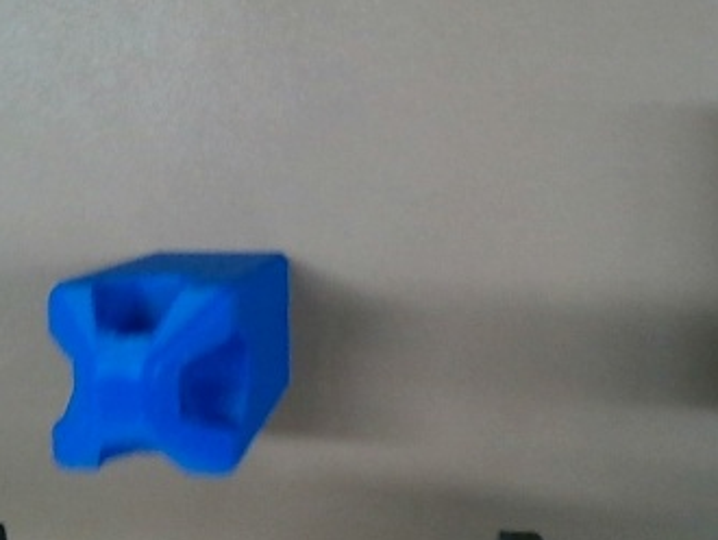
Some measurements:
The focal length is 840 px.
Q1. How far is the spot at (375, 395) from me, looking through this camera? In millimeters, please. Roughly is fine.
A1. 272

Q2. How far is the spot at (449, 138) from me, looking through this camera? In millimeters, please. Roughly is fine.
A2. 262

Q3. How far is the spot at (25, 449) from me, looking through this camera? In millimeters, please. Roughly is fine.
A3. 281

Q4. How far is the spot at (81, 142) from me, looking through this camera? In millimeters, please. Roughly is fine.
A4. 269

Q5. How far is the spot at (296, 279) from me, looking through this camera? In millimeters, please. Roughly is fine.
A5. 270

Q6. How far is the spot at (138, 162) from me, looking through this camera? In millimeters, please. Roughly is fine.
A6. 269

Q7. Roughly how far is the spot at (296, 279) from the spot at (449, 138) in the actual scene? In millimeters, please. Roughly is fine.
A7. 66

